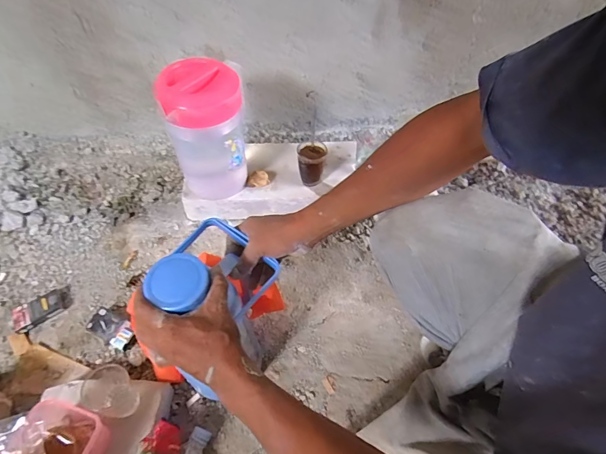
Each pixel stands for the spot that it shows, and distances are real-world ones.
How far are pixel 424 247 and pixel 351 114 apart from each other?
25.99 inches

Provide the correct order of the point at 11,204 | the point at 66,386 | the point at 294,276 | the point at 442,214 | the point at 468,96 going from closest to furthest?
the point at 468,96, the point at 442,214, the point at 66,386, the point at 294,276, the point at 11,204

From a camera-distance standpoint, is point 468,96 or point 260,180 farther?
point 260,180

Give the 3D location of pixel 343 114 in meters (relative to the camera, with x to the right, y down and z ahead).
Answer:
(0.110, -0.308, 1.024)

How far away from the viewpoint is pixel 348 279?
0.838 m

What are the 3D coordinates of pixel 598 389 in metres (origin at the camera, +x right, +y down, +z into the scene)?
(0.200, 0.110, 0.252)

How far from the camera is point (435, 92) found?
1.005 meters

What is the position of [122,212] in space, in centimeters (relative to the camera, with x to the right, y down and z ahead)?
(-45.0, -3.7, 93.1)

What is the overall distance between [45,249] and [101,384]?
0.432m

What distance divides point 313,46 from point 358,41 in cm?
10.7

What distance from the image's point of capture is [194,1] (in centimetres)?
80.1

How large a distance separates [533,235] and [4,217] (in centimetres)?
112.9

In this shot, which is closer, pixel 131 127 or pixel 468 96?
pixel 468 96

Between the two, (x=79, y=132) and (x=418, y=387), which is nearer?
(x=418, y=387)

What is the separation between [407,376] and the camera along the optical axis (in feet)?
2.359

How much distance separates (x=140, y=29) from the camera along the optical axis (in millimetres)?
842

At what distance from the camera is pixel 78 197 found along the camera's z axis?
3.215ft

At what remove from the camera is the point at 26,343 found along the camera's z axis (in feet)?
2.484

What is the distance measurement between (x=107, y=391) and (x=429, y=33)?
101.1 centimetres

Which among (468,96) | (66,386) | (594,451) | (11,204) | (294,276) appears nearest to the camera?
(594,451)

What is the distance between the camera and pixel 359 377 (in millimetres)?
713

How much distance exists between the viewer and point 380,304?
803 millimetres

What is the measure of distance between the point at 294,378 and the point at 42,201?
80.1cm
